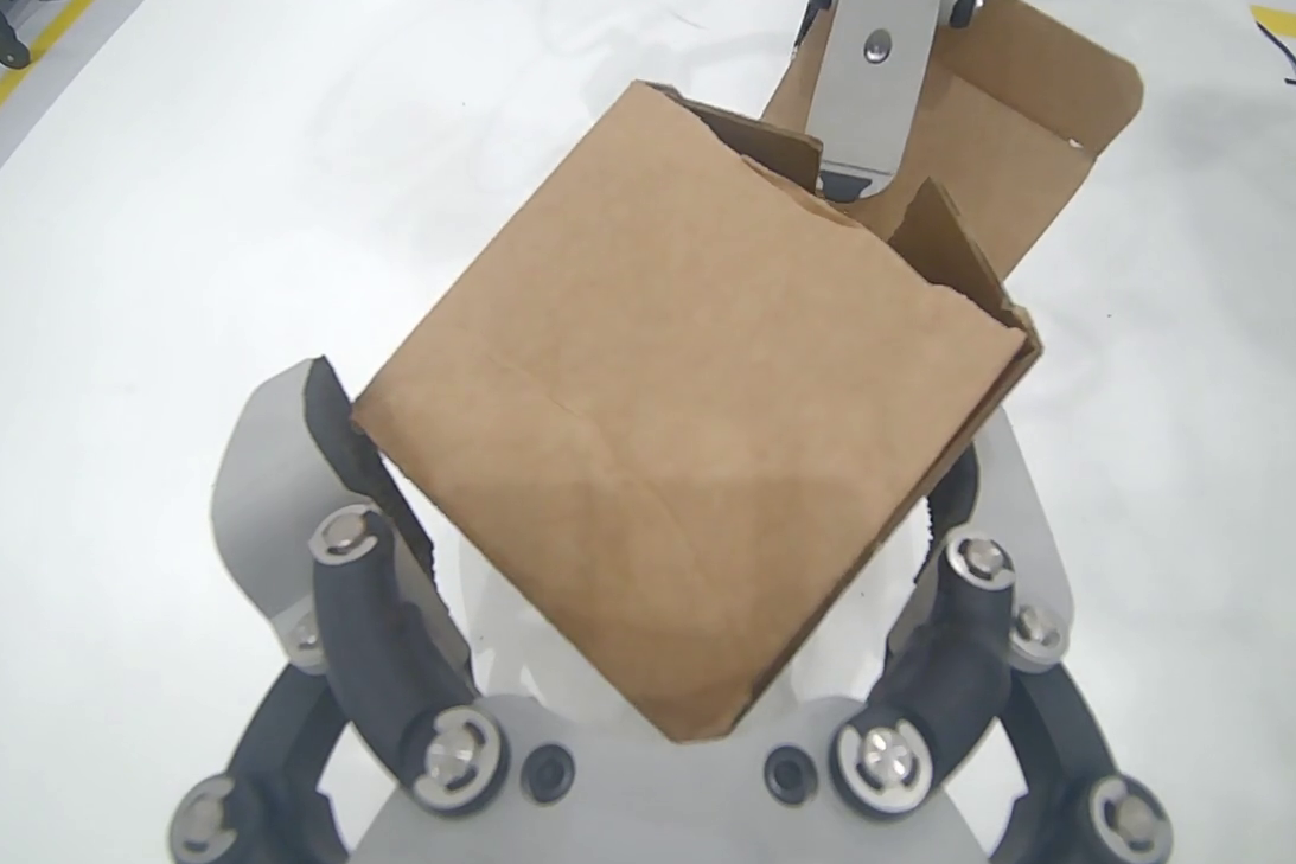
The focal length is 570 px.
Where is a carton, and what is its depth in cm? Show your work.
Location: (664, 312)
Opposite edges: (584, 139), (960, 452)
Size in the image = √((960 − 584)² + (452 − 139)²) = 489 px
Physical size ≈ 8.6 cm
Distance = focal length × physical size ÷ size in the image = 570 × 8.6 ÷ 489 = 10.0 cm
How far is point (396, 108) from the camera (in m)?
0.242
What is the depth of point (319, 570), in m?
0.074
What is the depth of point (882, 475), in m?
0.091
